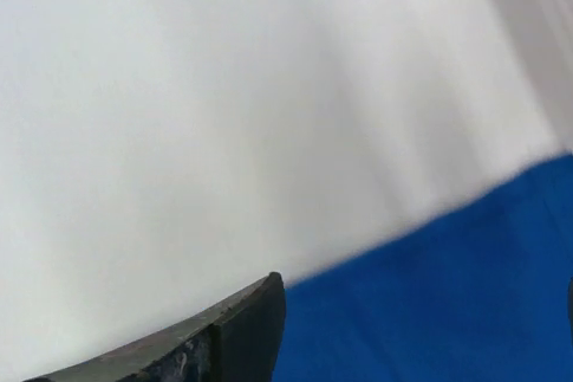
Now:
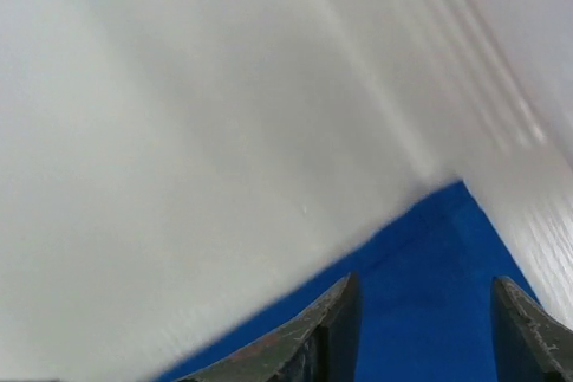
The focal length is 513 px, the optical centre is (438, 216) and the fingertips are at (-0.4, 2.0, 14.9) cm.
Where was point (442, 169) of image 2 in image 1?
[550, 143]
